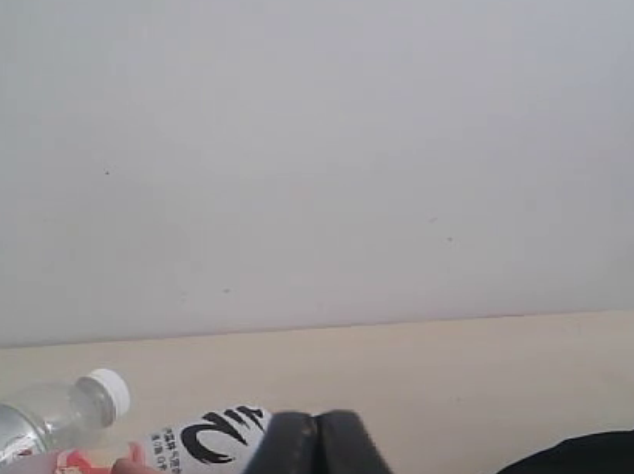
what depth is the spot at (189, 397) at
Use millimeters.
580 millimeters.
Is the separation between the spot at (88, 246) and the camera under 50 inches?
Yes.
